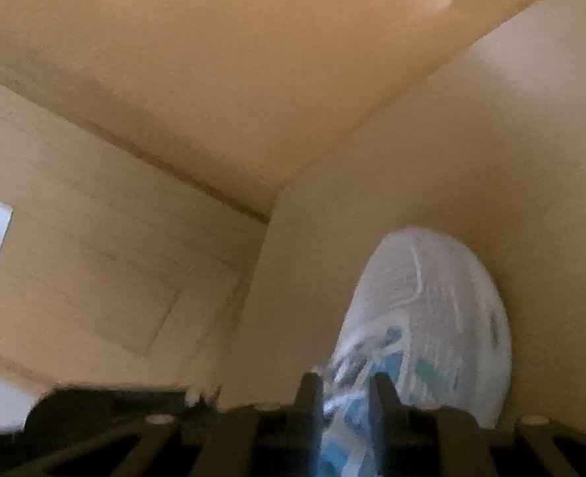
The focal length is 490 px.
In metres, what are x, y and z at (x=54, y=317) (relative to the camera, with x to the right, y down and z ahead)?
(-0.603, 0.189, 1.148)

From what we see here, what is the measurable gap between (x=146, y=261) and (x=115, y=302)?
13.8cm

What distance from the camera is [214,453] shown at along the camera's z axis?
7.3 centimetres

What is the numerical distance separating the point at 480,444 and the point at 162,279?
3.791 feet

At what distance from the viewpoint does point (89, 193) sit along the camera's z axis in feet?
3.453

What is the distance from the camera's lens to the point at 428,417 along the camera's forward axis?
90 millimetres

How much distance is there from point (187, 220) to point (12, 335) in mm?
565

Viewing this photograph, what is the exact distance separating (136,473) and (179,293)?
1.169 m

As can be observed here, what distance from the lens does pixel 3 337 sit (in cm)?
113.1

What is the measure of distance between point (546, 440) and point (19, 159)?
114.5 cm

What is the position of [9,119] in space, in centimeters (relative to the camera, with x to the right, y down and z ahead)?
(-62.3, -26.3, 94.7)

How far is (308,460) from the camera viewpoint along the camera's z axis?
0.284 feet

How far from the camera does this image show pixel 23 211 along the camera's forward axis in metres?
1.031

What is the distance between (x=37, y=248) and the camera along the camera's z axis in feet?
3.518

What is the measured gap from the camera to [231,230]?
115.6cm

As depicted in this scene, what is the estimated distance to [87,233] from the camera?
1088 millimetres

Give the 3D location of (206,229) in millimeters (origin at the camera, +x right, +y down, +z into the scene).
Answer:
(-199, -21, 1143)
